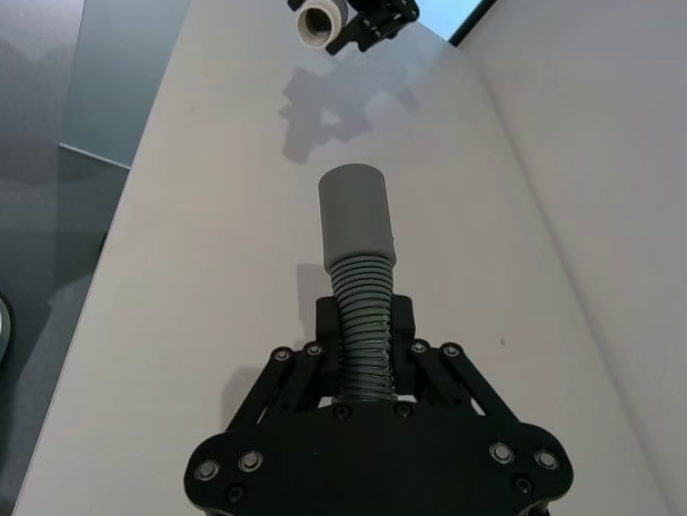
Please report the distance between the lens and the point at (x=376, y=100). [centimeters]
~49.0 centimeters.
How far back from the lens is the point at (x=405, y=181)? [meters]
~0.432 meters.
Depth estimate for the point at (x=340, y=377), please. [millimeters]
~154 millimeters.
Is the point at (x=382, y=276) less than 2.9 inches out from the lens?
Nope.
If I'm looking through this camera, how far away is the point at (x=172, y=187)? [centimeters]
~30.1 centimeters.
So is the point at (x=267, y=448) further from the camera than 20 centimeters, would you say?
Nope.
